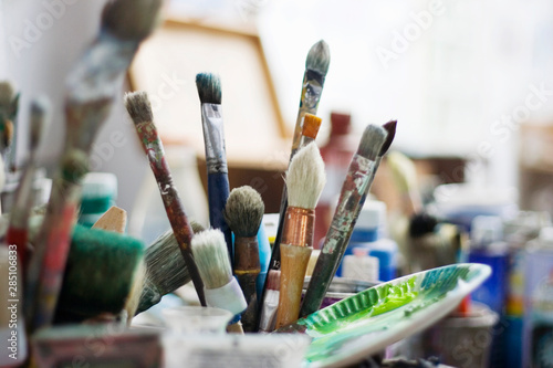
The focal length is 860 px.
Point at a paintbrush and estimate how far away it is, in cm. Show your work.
Position in the image: (305, 106)
Opposite edges: (263, 296), (321, 40)
Size in the image = √((321 − 263)² + (296 − 40)²) = 262 px
Actual size ≈ 24.0 cm
Depth = focal length × actual size / size in the image = 860 × 24.0 / 262 = 78.8 cm
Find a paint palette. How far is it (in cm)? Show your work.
Position in the image: (385, 314)
Opposite edges: (308, 349), (489, 270)
Size in the image = √((489 − 308)² + (349 − 270)²) = 197 px
Actual size ≈ 15.9 cm
Depth = focal length × actual size / size in the image = 860 × 15.9 / 197 = 69.4 cm
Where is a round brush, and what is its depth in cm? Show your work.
Position in the image: (298, 229)
Opposite edges: (284, 324), (311, 143)
Size in the image = √((311 − 284)² + (324 − 143)²) = 183 px
Actual size ≈ 15.7 cm
Depth = focal length × actual size / size in the image = 860 × 15.7 / 183 = 73.8 cm
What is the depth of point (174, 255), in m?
0.753
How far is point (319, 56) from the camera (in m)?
0.773
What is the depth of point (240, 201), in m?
0.724
